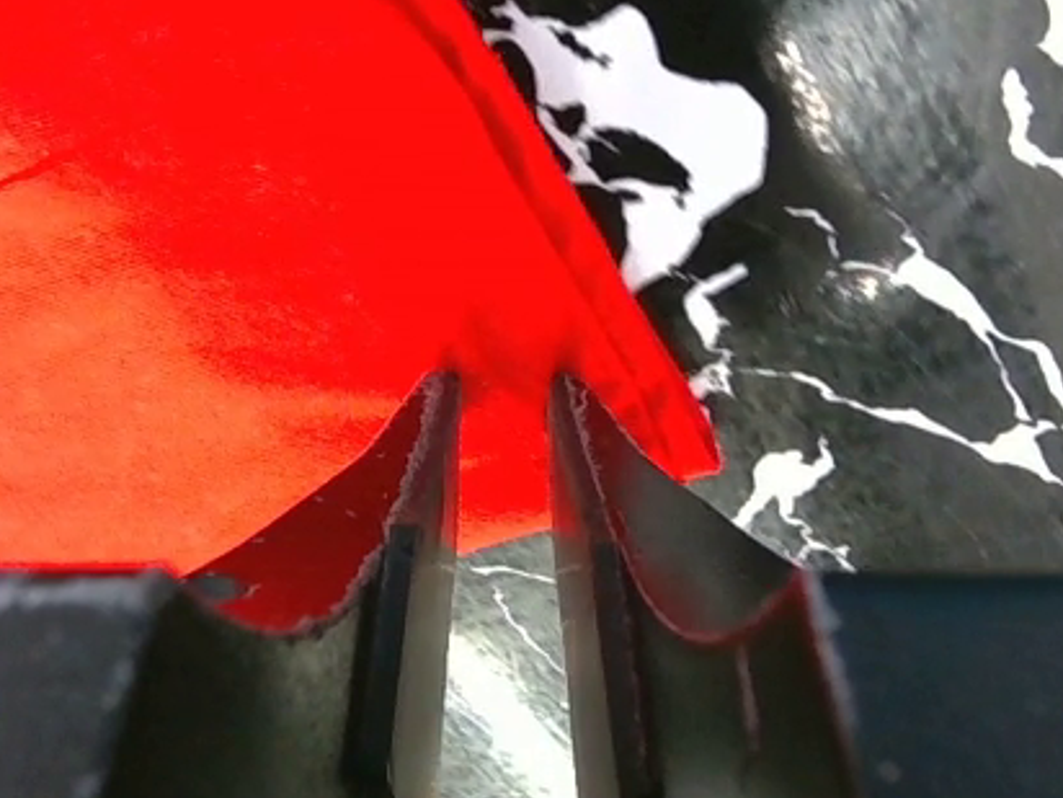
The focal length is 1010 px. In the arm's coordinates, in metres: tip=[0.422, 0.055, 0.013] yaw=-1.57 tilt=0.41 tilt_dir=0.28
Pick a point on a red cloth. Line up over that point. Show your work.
Red cloth: pixel (109, 156)
Going straight down, the gripper lands at: (502, 396)
Gap right in the picture ≈ -0.053 m
Gap up in the picture ≈ 0.037 m
Picture right, in the arm's axes = (cos(yaw), sin(yaw)) = (cos(-1.57), sin(-1.57)) = (0.001, -1.000)
Picture up, in the arm's axes = (-sin(yaw), cos(yaw)) = (1.000, 0.001)
Move = gap right × picture right + gap up × picture up = -0.053 × (0.001, -1.000) + 0.037 × (1.000, 0.001) = (0.037, 0.053) m
Target = tip + move = (0.422, 0.055) + (0.037, 0.053) = (0.459, 0.108) m
Distance to move = √(0.037² + 0.053²) = 0.065 m
Lined up before moving (within 0.02 m)? 0.065 ≥ 0.02, so no
